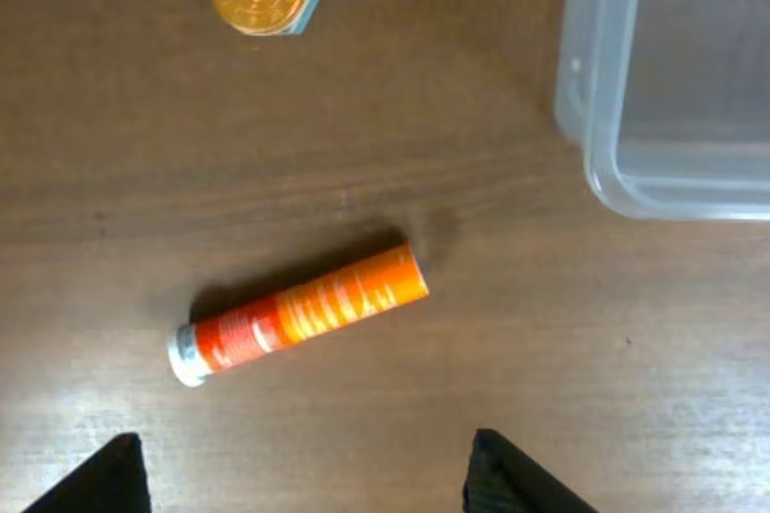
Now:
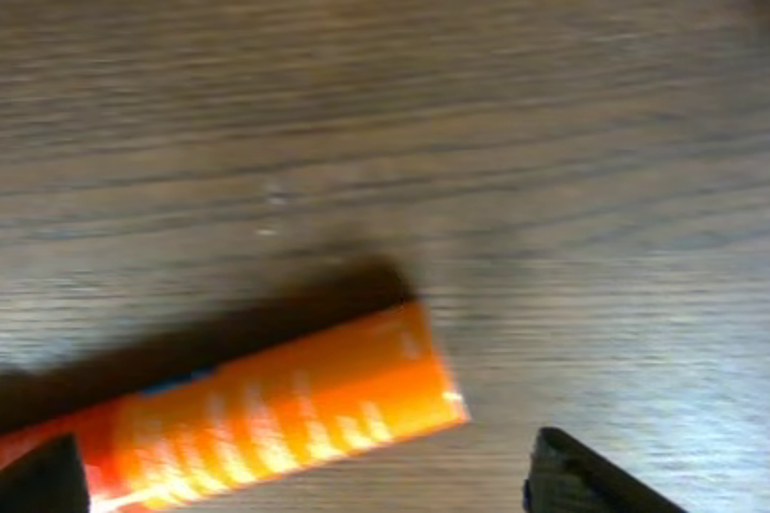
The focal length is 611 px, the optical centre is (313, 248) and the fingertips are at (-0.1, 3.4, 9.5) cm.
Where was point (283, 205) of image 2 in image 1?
[347, 203]
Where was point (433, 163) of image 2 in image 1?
[412, 182]
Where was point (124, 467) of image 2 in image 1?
[283, 319]
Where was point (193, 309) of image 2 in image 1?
[306, 253]
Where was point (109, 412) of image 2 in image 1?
[272, 298]
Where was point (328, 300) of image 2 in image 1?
[369, 246]
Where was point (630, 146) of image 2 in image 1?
[499, 172]
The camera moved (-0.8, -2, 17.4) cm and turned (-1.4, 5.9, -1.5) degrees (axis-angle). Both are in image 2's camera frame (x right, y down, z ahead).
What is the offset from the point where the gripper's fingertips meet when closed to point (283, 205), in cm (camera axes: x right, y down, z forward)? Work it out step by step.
Match in image 1: (347, 203)
Lens distortion: small, but the shift is too small to rely on once the turn is undone
Depth ≈ 13.9 cm
Right of the camera = (x − centre x) × depth / focal length = (283 − 313) × 13.9 / 611 = -0.7 cm
Down from the camera = (y − centre y) × depth / focal length = (205 − 248) × 13.9 / 611 = -1.0 cm
From the fingertips = (right, down, depth) − fingertips = (-0.7, -1.0, 13.9) − (-0.1, 3.4, 9.5) = (-0.6, -4.4, 4.4) cm
Between the fingers? no
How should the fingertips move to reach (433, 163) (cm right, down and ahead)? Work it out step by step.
Match in image 1: (412, 182)
Lens distortion: small
Corrected for the turn = (412, 182) rotated by (1.4, -5.9, 1.5) degrees = (350, 169)
Disparity in x = 350 − 433 = -83 px
Pixels from centre = 350 − 313 = 37 px
Depth = (focal length × move right − pixels from centre × move ahead) / disparity = (611 × (-0.8) − 37 × 17.4) / (-83) = (-488.8 − 643.8) / (-83) = -1132.6 / (-83) = 13.6 cm
Right of the camera = (x − centre x) × depth / focal length = (433 − 313) × 13.6 / 611 = 2.7 cm
Down from the camera = (y − centre y) × depth / focal length = (163 − 248) × 13.6 / 611 = -1.9 cm
From the fingertips = (right, down, depth) − fingertips = (2.7, -1.9, 13.6) − (-0.1, 3.4, 9.5) = (2.8, -5.3, 4.1) cm
Between the fingers? no
